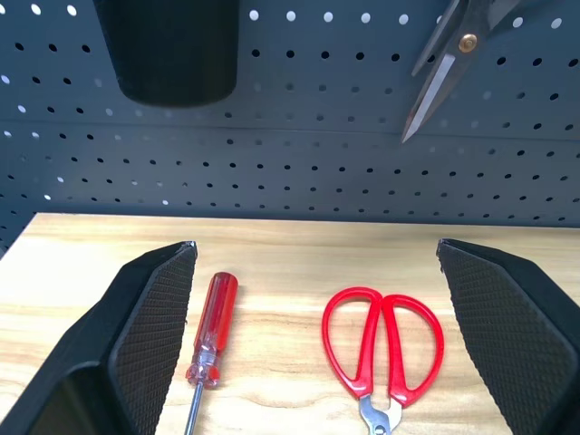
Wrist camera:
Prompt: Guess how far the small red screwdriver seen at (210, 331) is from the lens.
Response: 23.9 cm

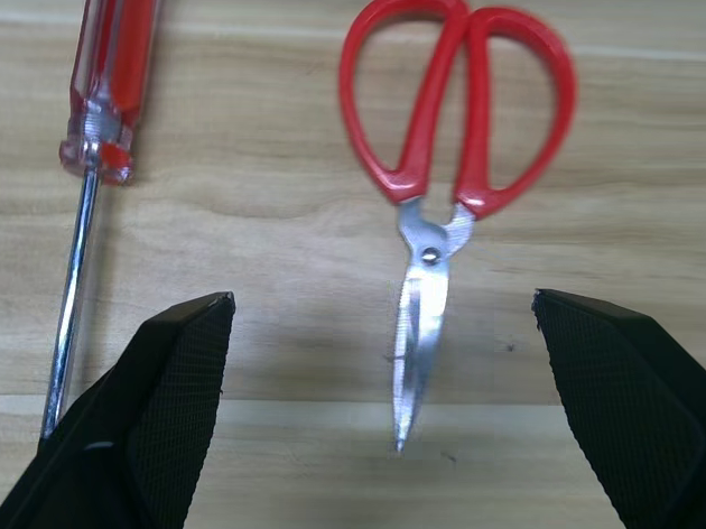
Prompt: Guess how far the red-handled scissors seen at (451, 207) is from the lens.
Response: 16.1 cm

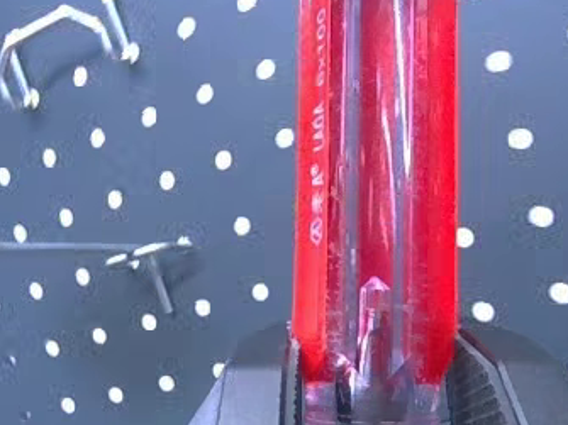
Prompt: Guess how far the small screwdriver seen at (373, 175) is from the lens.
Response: 9.0 cm

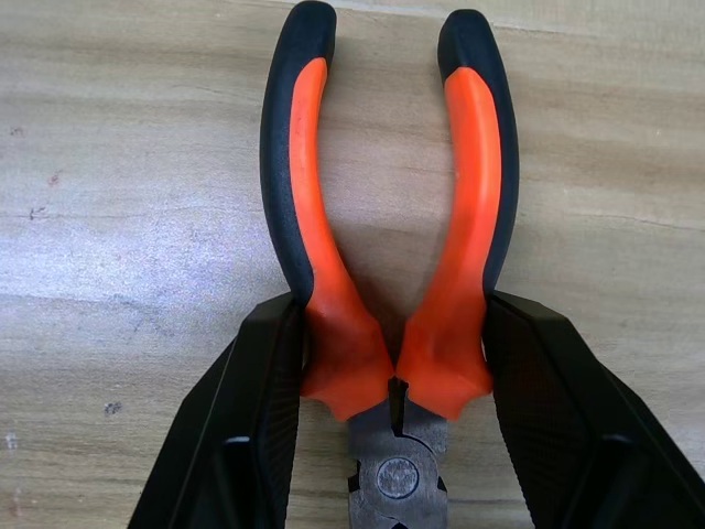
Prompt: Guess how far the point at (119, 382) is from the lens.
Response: 10.2 cm

